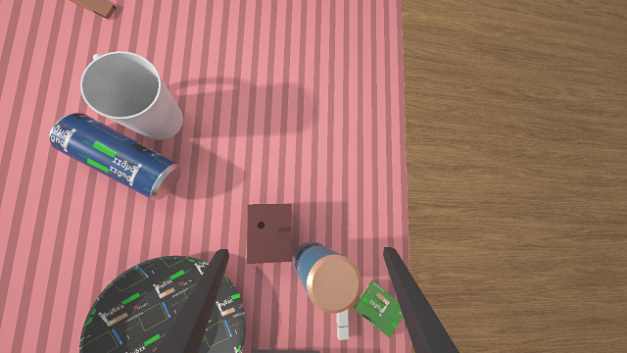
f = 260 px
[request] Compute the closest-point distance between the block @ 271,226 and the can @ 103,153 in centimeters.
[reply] 9.9
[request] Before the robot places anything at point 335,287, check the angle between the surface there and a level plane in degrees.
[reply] 0
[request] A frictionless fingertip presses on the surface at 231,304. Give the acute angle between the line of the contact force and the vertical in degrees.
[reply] 32
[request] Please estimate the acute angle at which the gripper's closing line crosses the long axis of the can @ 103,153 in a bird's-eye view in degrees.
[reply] 29
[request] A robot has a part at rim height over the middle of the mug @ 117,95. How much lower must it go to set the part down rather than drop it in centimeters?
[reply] 9.6
